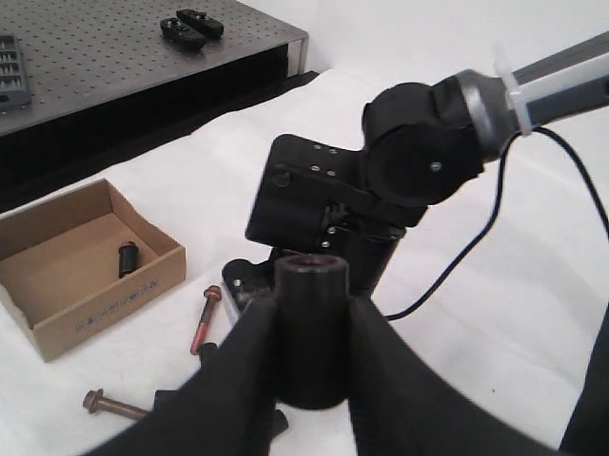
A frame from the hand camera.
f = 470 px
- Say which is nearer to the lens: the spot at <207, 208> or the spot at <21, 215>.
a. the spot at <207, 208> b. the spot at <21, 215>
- b
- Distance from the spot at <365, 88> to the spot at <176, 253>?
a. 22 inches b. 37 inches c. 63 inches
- a
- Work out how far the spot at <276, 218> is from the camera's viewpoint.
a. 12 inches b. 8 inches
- a
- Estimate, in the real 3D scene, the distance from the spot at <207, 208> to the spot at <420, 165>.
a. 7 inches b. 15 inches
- b
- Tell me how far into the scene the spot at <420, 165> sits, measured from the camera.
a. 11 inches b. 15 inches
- a
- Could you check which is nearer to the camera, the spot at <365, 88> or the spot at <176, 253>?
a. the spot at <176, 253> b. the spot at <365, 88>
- a
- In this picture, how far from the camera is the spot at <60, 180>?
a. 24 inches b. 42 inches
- a
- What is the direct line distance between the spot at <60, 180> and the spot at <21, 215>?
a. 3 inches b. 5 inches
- b
